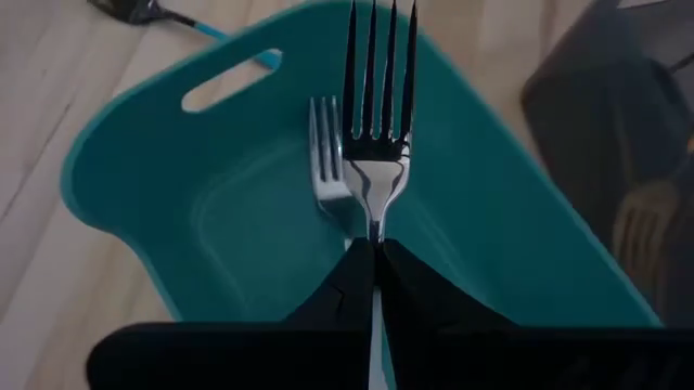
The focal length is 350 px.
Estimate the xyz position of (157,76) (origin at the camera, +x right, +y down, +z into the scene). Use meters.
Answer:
(-0.069, -0.044, 0.125)

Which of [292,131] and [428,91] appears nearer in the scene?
[428,91]

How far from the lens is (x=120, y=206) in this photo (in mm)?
131

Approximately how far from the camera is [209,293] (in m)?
0.161

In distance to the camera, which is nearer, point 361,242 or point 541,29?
point 361,242

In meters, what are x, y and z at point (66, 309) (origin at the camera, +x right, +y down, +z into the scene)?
(-0.140, 0.055, 0.173)

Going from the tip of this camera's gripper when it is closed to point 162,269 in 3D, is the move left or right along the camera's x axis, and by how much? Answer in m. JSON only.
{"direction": "left", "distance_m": 0.085}

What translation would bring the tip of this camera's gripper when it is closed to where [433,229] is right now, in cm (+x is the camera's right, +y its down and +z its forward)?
(3.8, -0.2, 9.1)

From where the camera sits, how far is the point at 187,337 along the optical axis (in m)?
0.034

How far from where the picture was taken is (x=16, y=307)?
0.558ft

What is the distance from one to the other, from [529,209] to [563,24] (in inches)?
7.37

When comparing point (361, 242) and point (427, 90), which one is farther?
point (427, 90)

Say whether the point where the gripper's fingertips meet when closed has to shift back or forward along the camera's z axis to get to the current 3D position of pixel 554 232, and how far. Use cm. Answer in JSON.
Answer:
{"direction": "forward", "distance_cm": 3.5}

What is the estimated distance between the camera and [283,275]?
0.185m

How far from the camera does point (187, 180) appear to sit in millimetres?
171

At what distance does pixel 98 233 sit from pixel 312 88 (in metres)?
0.136

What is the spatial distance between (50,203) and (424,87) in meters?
0.202

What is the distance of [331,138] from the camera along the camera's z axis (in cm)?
20.0

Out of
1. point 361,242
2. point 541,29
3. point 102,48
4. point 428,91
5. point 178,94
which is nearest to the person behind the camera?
point 361,242

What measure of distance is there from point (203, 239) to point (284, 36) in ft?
0.352

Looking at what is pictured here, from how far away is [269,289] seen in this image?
183mm

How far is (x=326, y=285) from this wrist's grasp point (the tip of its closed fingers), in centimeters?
3.8

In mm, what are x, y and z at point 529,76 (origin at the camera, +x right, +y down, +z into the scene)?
(123, -84, 239)

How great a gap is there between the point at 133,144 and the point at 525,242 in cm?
16.9

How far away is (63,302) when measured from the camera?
0.173 meters

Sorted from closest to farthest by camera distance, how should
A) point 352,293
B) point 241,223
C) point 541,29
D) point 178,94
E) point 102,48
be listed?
1. point 352,293
2. point 178,94
3. point 241,223
4. point 102,48
5. point 541,29

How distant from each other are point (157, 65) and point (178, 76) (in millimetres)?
103
